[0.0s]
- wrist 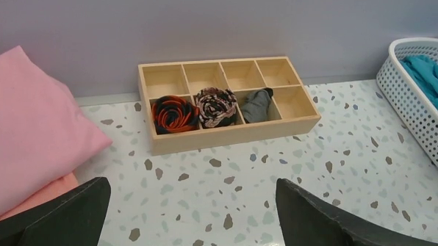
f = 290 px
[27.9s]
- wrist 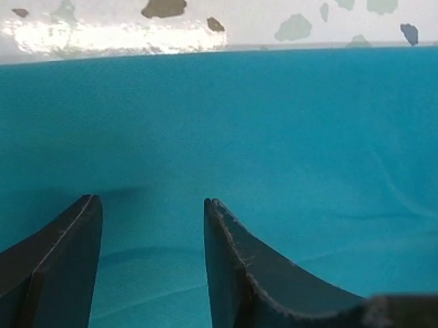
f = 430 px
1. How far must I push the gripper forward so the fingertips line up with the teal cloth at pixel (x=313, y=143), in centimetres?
about 5.6 centimeters
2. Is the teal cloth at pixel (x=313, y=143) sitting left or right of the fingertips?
right
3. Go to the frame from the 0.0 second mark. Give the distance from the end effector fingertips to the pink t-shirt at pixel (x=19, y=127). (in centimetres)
about 33.1 centimeters
